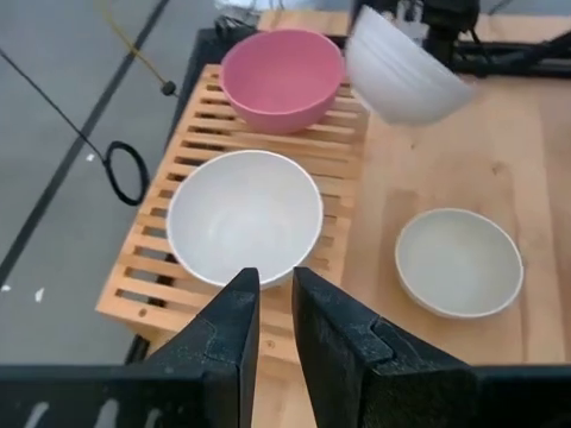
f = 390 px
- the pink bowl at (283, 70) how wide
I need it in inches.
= 5.6
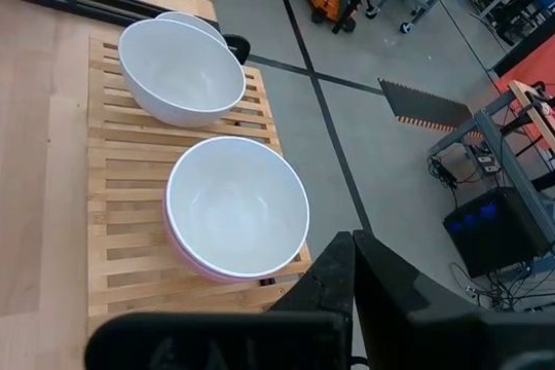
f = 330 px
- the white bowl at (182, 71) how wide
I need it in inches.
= 5.9
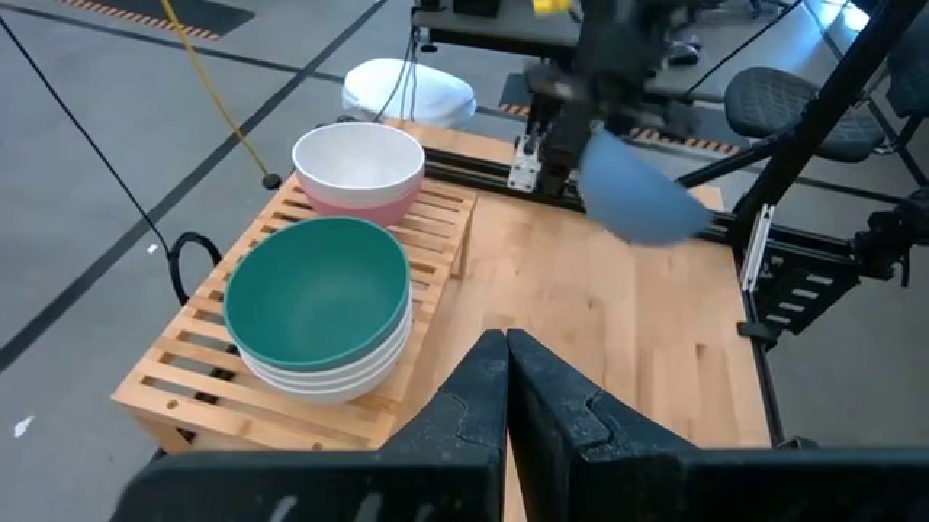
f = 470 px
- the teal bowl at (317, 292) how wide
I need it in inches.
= 5.8
